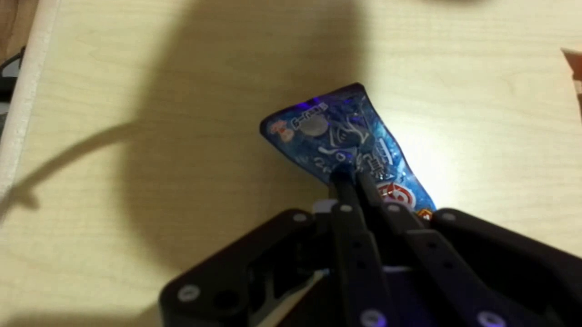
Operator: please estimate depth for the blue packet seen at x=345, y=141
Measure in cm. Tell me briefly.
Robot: Somewhere near 16.7 centimeters.
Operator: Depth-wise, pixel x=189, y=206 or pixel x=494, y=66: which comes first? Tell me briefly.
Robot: Pixel x=189, y=206, I think.
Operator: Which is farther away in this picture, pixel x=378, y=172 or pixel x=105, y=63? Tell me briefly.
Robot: Pixel x=105, y=63, I'd say.
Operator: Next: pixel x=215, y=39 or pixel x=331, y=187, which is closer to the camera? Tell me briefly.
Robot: Pixel x=331, y=187 is closer.
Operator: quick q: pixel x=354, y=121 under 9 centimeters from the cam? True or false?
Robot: false
